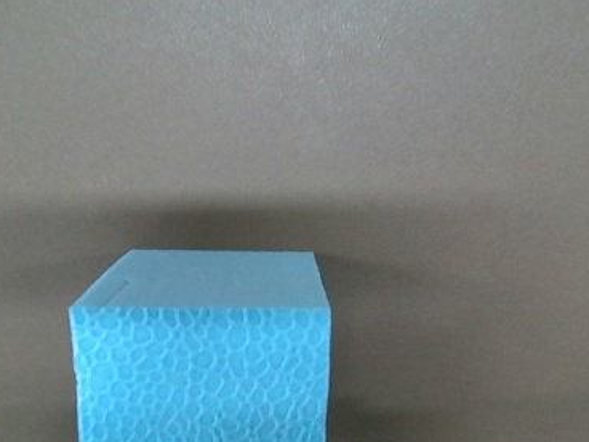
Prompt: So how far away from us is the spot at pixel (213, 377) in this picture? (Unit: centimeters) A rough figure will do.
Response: About 14 centimeters.

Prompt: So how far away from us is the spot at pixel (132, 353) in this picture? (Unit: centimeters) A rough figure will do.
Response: About 14 centimeters.

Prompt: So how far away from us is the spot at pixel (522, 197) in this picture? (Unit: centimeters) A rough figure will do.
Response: About 20 centimeters.

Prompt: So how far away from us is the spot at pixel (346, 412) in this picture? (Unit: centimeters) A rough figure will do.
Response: About 21 centimeters.

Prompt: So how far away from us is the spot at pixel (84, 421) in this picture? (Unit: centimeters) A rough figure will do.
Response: About 14 centimeters.

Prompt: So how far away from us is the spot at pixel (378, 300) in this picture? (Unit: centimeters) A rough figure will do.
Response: About 20 centimeters.

